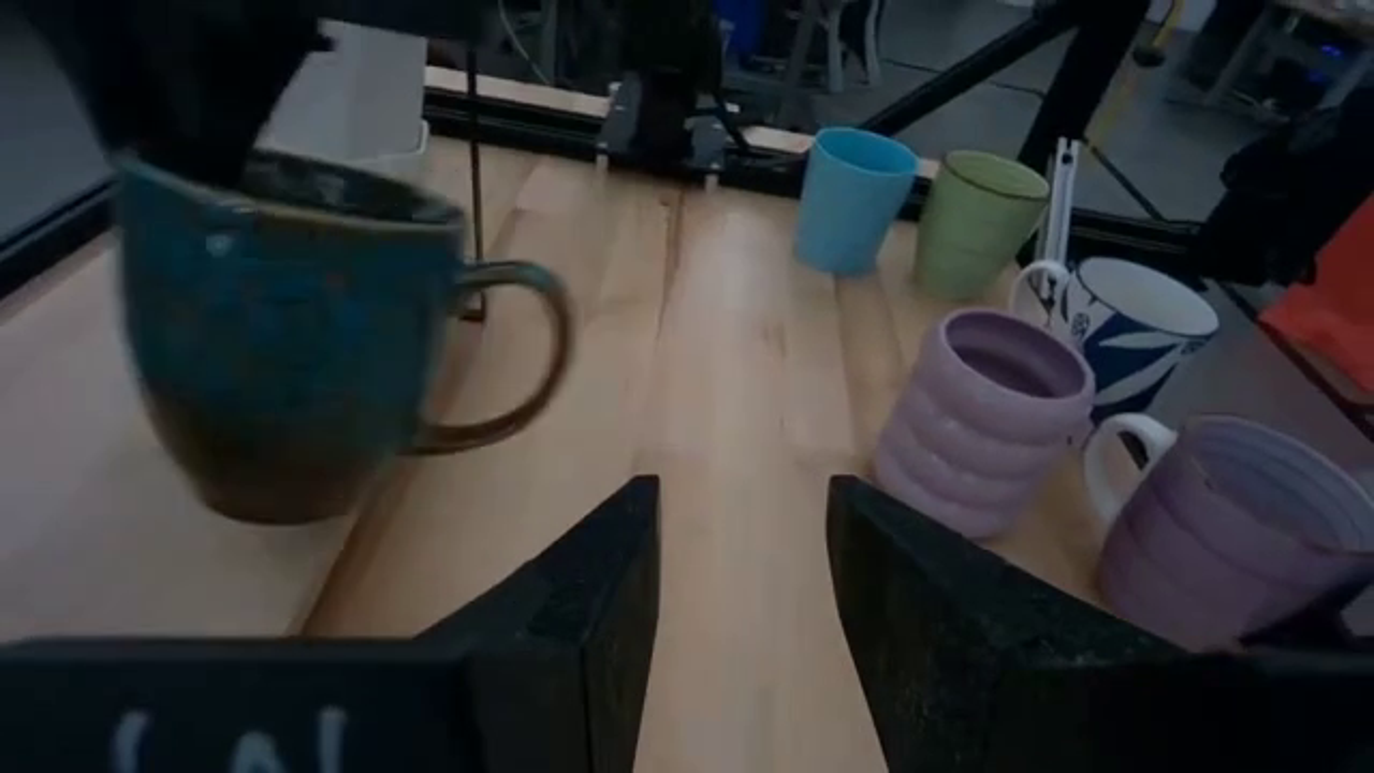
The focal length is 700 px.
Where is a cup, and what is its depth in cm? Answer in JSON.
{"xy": [297, 280], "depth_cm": 17.9}
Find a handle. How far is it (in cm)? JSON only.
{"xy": [1132, 426], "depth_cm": 36.5}
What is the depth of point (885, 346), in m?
0.53
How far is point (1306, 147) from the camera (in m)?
0.67
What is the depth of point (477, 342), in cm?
45.6
